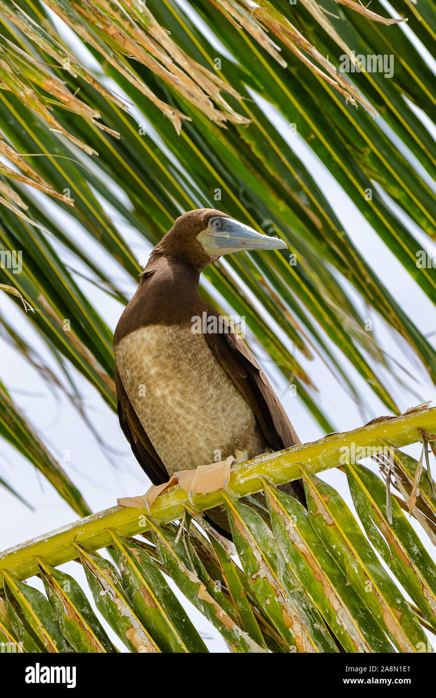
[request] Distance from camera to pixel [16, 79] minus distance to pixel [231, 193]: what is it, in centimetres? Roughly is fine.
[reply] -23 cm
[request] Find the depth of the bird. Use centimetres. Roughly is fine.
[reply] 123 cm
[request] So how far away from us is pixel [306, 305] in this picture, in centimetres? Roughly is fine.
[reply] 112 cm
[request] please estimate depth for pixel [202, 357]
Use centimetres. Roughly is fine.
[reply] 124 cm
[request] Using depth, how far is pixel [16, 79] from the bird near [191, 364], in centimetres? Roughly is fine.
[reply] 45 cm
